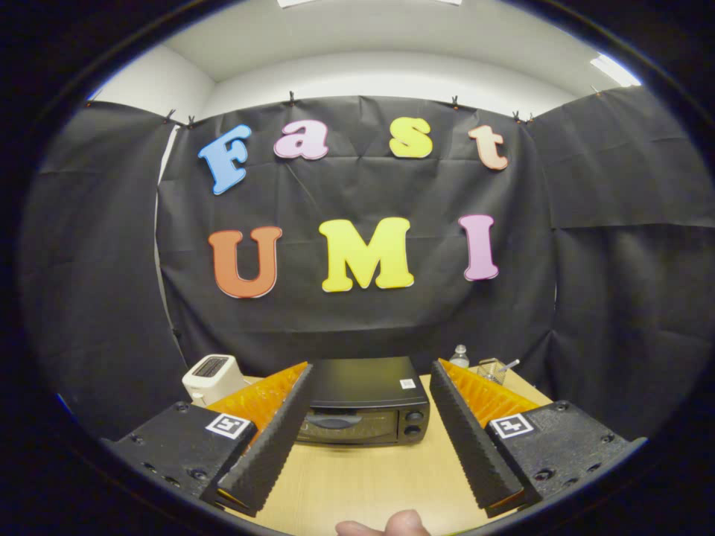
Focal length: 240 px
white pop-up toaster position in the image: [213, 376]
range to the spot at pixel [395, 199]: 86.5 centimeters
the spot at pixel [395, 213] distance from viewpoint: 86.7 centimeters
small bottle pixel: [459, 356]
